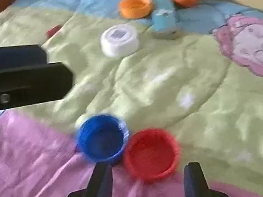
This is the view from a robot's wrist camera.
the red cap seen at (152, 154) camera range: 15 cm.
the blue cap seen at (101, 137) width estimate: 3 cm.
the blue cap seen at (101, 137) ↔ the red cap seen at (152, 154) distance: 3 cm.
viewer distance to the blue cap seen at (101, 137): 16 cm.
